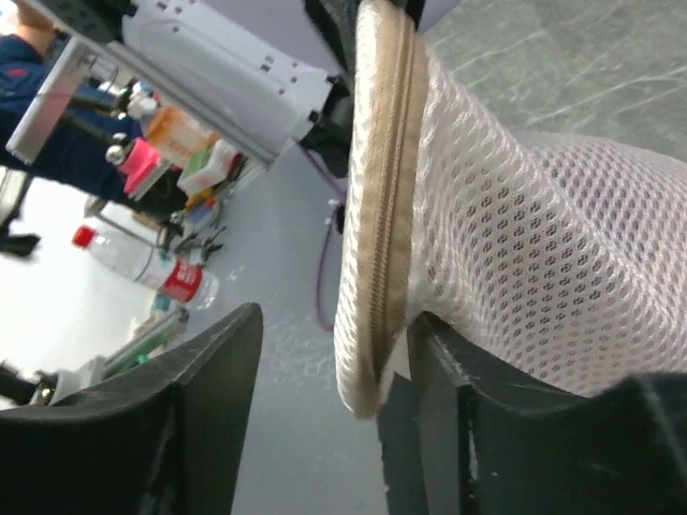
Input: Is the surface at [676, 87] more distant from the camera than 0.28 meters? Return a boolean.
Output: true
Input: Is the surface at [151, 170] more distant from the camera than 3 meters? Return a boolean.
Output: false
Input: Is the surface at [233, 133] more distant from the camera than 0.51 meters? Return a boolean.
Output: true
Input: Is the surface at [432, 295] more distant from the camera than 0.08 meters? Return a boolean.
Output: true
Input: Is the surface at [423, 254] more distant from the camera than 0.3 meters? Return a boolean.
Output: false
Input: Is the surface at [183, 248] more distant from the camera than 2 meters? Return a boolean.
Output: false
